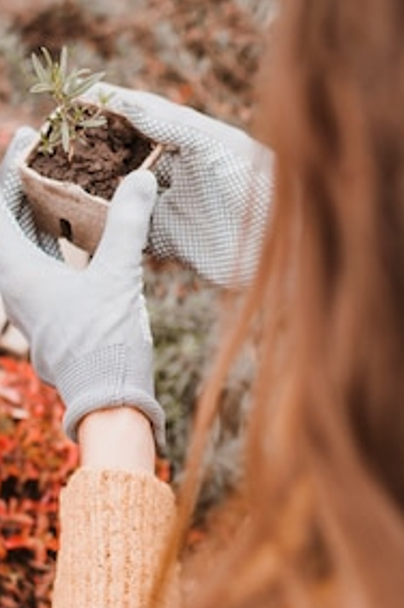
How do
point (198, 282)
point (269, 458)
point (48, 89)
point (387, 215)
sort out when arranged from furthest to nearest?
point (198, 282), point (48, 89), point (269, 458), point (387, 215)

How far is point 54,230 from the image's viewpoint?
2.36 metres

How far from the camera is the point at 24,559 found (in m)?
2.70

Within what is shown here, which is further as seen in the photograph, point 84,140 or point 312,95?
point 84,140

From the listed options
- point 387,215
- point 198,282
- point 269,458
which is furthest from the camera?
point 198,282

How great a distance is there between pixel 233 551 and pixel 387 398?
9.6 inches

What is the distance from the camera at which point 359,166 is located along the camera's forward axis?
934 millimetres

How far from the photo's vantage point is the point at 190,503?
1253 mm

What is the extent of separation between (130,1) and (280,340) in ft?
7.89

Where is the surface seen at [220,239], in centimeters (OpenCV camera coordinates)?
(4, -15, 237)

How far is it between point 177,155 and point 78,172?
250mm

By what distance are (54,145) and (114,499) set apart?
30.5 inches

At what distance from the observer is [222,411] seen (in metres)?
2.93

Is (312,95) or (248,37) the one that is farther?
(248,37)

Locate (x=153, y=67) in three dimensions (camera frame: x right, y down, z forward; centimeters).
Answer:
(-15, -75, 333)

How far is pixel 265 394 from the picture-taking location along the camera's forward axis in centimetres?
117

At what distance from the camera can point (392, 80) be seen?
92 cm

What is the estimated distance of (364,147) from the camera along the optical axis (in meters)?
0.93

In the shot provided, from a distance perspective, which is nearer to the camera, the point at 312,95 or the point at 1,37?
the point at 312,95

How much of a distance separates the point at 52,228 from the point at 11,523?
0.80m

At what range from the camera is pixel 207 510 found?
2883mm

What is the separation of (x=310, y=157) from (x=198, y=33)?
8.46 feet

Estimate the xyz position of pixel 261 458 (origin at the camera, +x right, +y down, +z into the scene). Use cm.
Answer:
(6, 17, 116)
